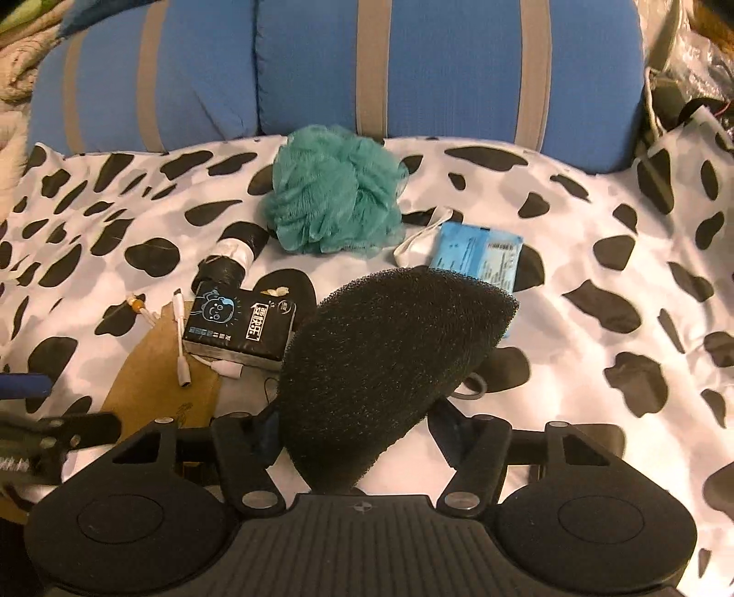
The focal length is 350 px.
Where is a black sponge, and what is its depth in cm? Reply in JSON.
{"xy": [390, 363], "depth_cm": 12.2}
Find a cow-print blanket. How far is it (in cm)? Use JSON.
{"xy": [597, 257], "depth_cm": 28.4}
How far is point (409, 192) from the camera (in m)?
0.368
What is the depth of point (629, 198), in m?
0.350
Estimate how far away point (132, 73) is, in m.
0.377
